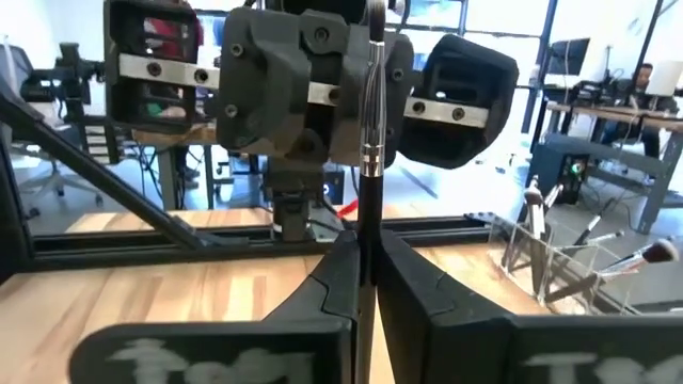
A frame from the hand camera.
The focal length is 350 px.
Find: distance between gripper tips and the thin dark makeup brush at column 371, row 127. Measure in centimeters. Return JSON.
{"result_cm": 3.8}
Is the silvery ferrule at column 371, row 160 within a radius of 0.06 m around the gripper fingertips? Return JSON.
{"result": true}
